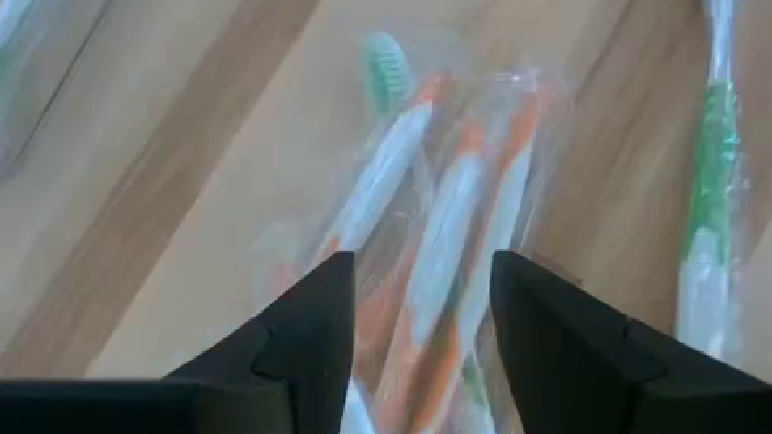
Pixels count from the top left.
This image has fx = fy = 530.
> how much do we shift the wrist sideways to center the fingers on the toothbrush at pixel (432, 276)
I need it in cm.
0.5 centimeters to the right
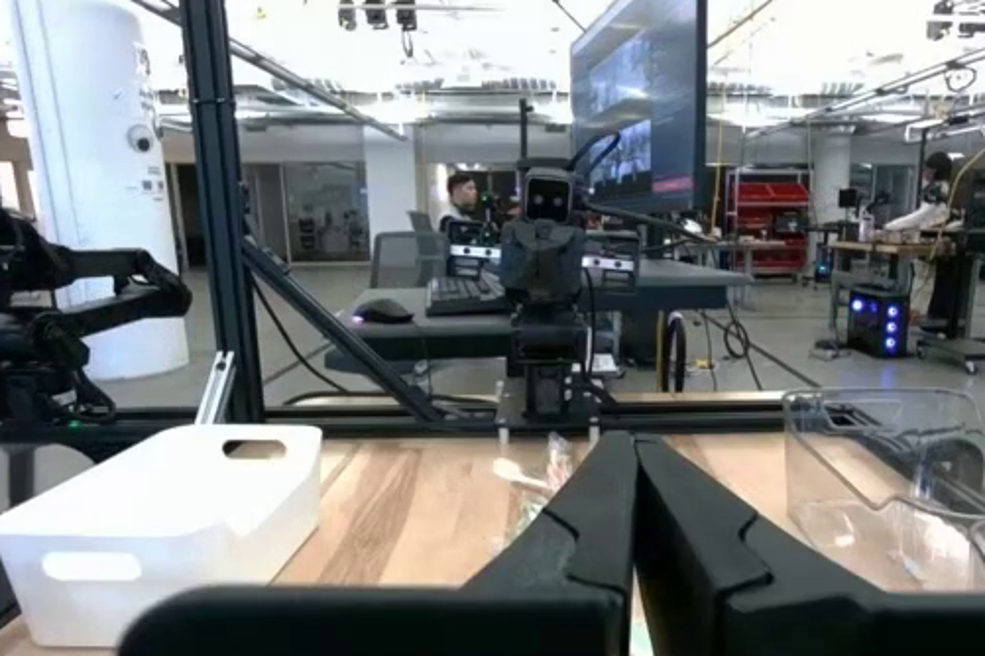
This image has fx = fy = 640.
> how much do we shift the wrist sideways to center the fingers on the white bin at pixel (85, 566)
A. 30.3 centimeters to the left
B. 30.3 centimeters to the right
A
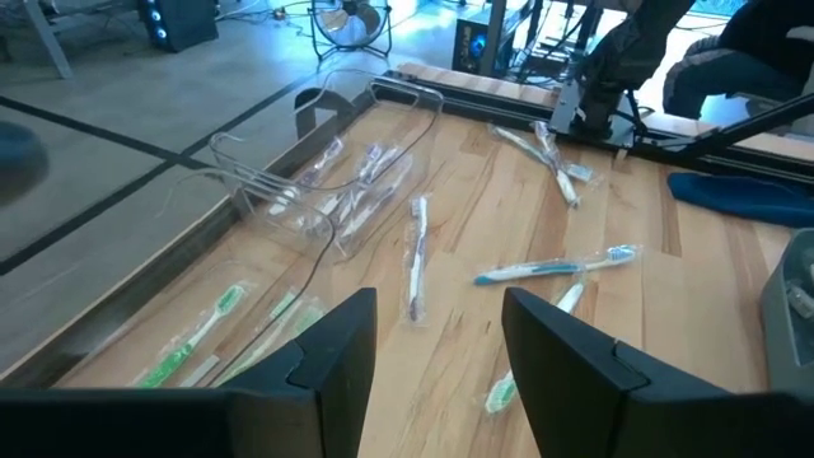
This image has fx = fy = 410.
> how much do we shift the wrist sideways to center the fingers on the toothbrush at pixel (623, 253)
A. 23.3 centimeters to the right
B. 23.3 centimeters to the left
A
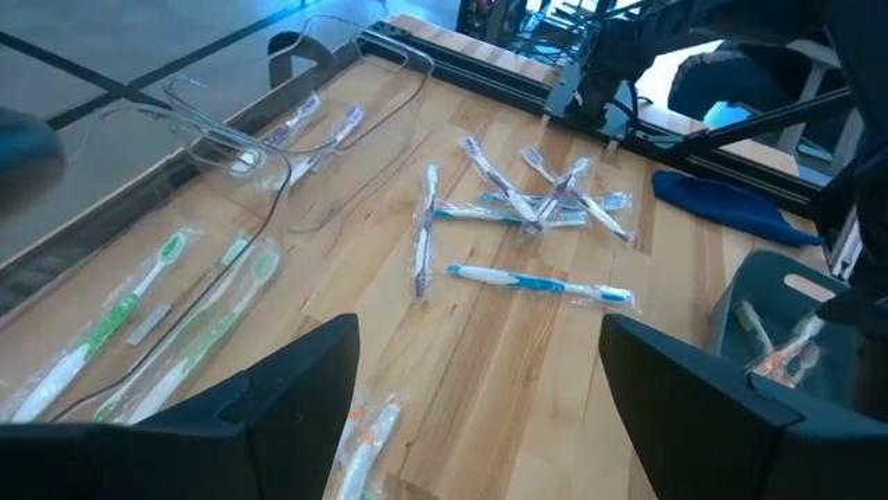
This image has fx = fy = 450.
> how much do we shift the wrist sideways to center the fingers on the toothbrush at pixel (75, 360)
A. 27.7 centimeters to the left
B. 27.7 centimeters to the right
A
